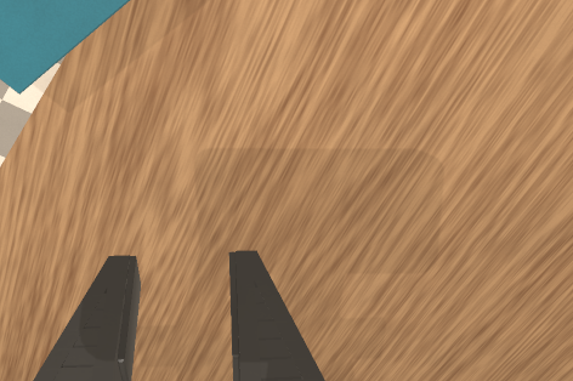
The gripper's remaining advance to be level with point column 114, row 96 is 186 millimeters.
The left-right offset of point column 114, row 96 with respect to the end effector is 44 millimeters to the left.
